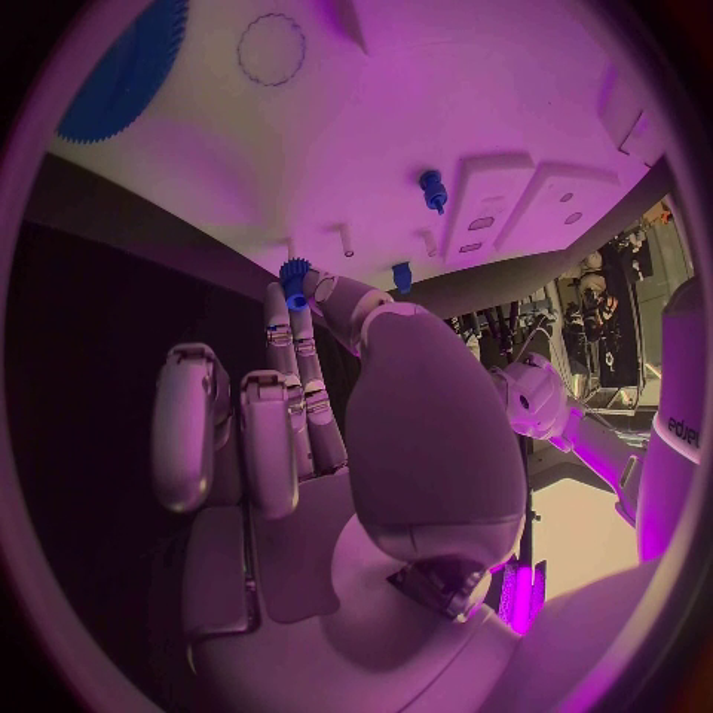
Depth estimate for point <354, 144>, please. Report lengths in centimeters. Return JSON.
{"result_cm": 7.6}
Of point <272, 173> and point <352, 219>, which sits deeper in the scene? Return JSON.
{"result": "point <352, 219>"}
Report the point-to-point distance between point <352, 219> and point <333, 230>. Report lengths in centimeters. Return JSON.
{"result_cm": 1.6}
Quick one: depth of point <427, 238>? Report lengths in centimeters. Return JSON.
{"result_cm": 15.6}
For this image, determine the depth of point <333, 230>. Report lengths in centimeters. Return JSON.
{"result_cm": 13.6}
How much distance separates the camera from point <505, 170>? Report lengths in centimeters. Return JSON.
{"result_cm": 8.0}
